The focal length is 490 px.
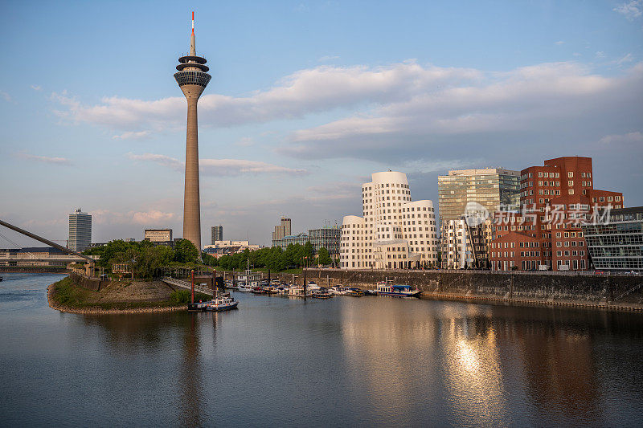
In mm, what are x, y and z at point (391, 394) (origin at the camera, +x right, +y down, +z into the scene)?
(6215, 16167, 43656)

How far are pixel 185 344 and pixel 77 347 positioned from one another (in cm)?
1348

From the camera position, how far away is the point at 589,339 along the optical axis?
63.9m

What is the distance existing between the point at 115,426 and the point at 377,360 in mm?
29089

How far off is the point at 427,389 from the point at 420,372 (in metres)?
5.75

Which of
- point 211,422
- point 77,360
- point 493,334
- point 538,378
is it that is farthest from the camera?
point 493,334

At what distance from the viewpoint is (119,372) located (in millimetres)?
51375

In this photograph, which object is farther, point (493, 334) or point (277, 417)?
point (493, 334)

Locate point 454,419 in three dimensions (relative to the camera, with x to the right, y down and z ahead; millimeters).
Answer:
(10300, 15932, 37812)

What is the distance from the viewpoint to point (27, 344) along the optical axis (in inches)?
2576

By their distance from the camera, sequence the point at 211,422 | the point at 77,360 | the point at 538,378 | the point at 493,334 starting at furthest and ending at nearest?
the point at 493,334, the point at 77,360, the point at 538,378, the point at 211,422

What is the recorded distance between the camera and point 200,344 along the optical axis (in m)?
64.8

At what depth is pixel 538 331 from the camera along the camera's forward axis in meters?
70.7

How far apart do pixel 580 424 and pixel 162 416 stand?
1272 inches

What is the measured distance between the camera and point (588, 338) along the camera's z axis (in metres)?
64.4

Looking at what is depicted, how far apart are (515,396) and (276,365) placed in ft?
81.5

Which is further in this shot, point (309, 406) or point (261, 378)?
point (261, 378)

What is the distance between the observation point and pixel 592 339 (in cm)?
6381

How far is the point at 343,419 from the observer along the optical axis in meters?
38.1

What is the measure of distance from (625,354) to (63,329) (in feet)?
255

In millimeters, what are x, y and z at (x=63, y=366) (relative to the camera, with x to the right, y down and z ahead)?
(-28408, 16789, 53688)

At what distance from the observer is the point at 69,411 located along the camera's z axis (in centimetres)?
4047

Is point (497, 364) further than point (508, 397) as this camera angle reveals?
Yes
